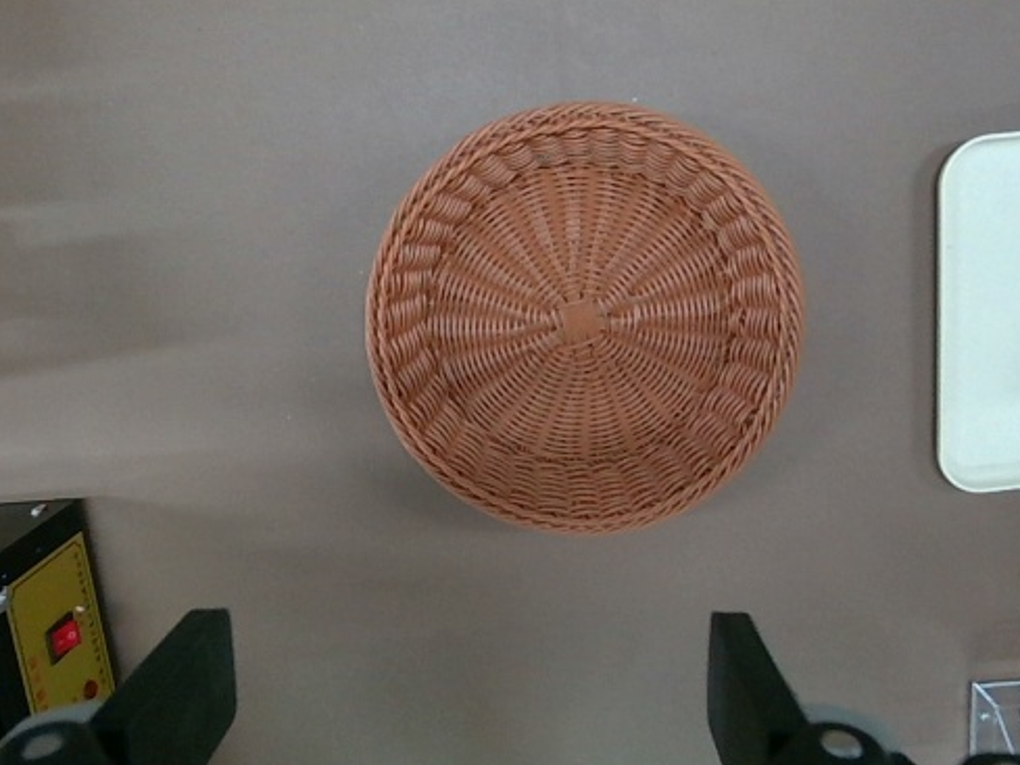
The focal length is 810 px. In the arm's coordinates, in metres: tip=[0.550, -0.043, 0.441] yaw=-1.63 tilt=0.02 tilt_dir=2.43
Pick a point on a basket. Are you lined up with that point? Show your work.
Basket: pixel (585, 311)
Going straight down, the gripper lands at: (523, 330)
Error right in the picture ≈ 0.044 m
Error up in the picture ≈ 0.014 m
Picture right, in the arm's axes = (cos(yaw), sin(yaw)) = (cos(-1.63), sin(-1.63)) = (-0.059, -0.998)
Picture up, in the arm's axes = (-sin(yaw), cos(yaw)) = (0.998, -0.059)
Move = error right × picture right + error up × picture up = 0.044 × (-0.059, -0.998) + 0.014 × (0.998, -0.059) = (0.011, -0.045) m
Target = tip + move = (0.550, -0.043) + (0.011, -0.045) = (0.561, -0.088) m
Distance to move = √(0.011² + (-0.045)²) = 0.046 m
Lined up (within 0.02 m)? 0.046 ≥ 0.02, so no
